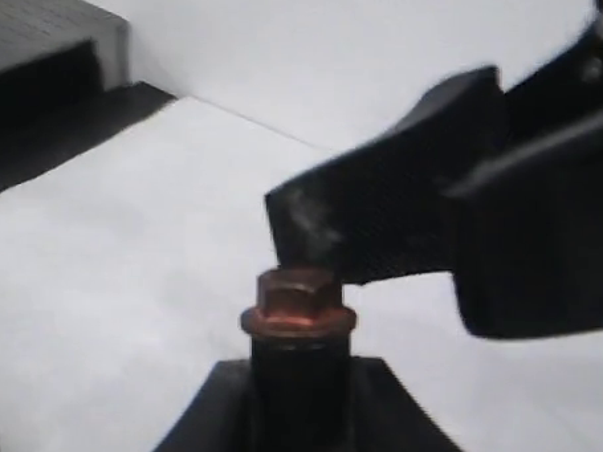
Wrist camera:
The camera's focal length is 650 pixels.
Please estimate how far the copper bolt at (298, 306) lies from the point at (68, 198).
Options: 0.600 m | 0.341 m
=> 0.600 m
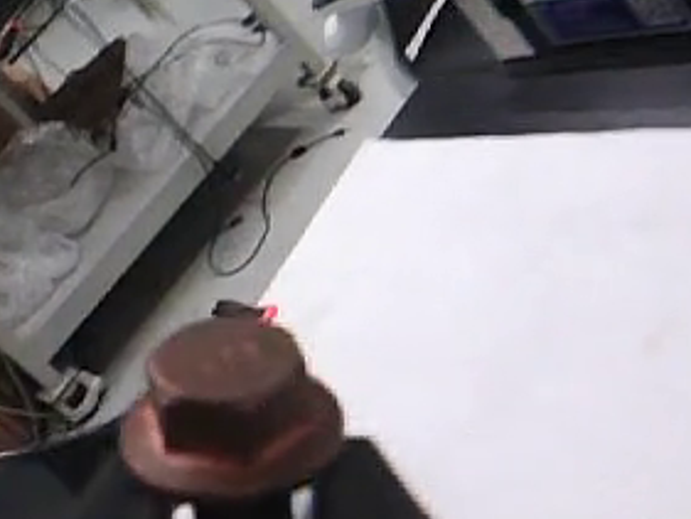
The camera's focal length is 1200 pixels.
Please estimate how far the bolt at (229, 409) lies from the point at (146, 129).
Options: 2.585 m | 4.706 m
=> 2.585 m
